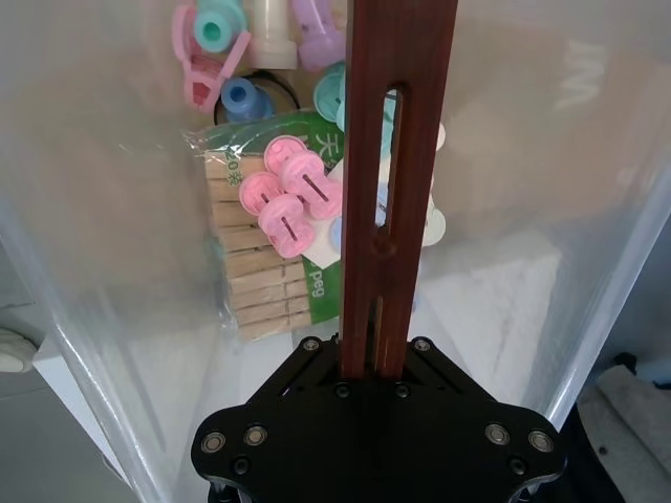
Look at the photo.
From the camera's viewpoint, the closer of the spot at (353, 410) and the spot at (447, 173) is the spot at (353, 410).
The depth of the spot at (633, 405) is 1.020 metres.
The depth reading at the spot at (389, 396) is 0.120 metres.
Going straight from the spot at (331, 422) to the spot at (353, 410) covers 0.007 metres.
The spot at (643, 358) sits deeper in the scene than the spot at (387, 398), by 1.434 metres.
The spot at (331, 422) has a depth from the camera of 0.112 metres.
